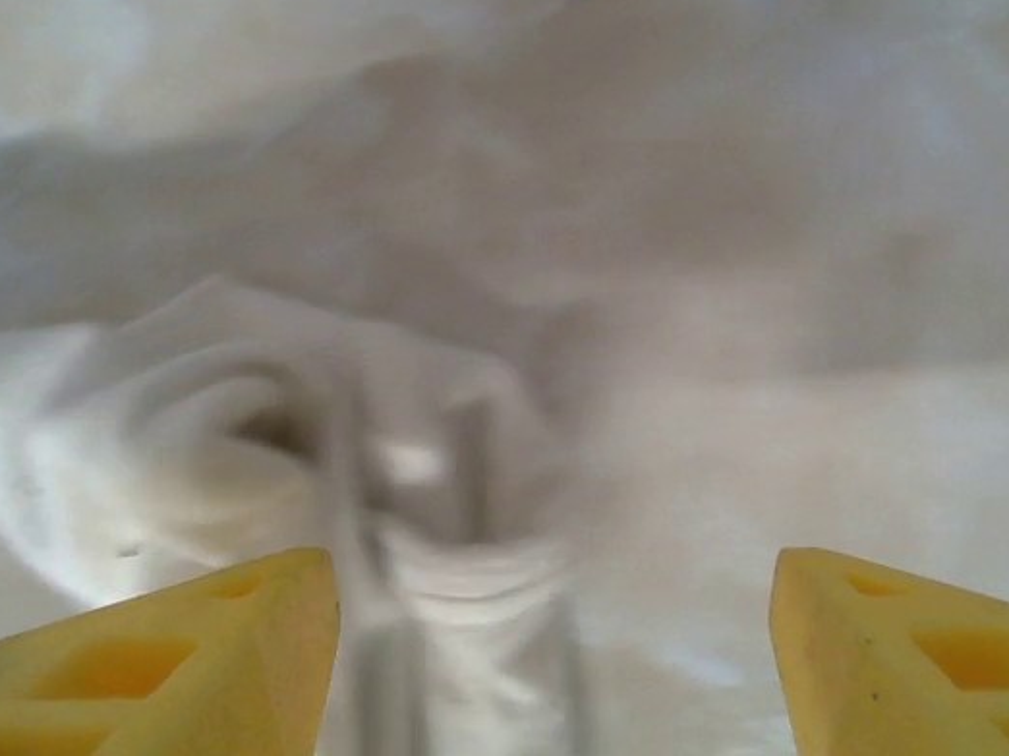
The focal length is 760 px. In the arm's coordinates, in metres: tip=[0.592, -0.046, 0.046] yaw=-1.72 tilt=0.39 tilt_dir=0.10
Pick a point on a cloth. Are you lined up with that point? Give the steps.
Cloth: pixel (553, 573)
Going straight down, the gripper lands at: (572, 499)
Offset right in the image ~ -0.003 m
Offset up in the image ~ -0.014 m
Image right, in the arm's axes = (cos(yaw), sin(yaw)) = (cos(-1.72), sin(-1.72)) = (-0.149, -0.989)
Image up, in the arm's axes = (-sin(yaw), cos(yaw)) = (0.989, -0.149)
Move = offset right * image right + offset up * image up = -0.003 * (-0.149, -0.989) + (-0.014) * (0.989, -0.149) = (-0.013, 0.005) m
Goal = tip + move = (0.592, -0.046) + (-0.013, 0.005) = (0.579, -0.041) m
Distance to move = sqrt((-0.013)**2 + 0.005**2) = 0.014 m
Lined up (within 0.02 m)? 0.014 < 0.02, so yes
